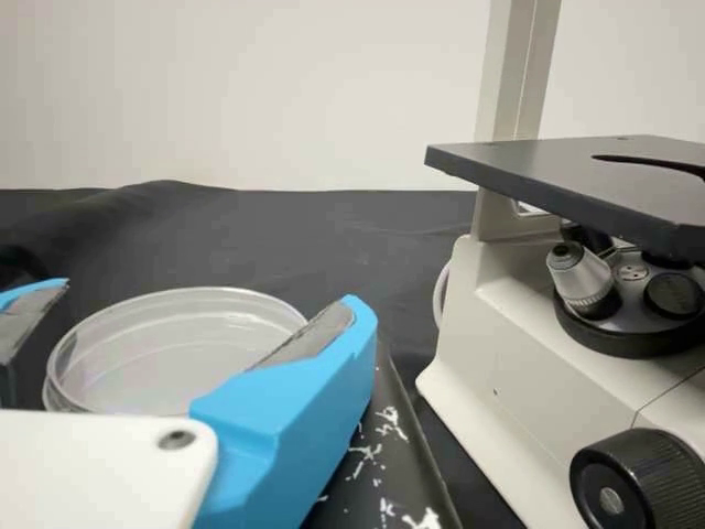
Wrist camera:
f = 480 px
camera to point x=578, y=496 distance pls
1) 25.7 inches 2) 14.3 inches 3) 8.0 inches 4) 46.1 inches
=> 3) 8.0 inches
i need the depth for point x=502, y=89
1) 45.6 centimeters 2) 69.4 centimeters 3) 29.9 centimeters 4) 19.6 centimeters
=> 3) 29.9 centimeters
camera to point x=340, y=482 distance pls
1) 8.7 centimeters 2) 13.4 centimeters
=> 2) 13.4 centimeters
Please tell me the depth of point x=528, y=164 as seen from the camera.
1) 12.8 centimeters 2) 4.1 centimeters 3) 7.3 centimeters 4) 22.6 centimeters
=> 4) 22.6 centimeters
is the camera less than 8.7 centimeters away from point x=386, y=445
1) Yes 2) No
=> 2) No
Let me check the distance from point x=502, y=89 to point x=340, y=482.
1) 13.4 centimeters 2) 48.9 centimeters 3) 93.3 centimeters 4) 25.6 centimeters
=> 4) 25.6 centimeters
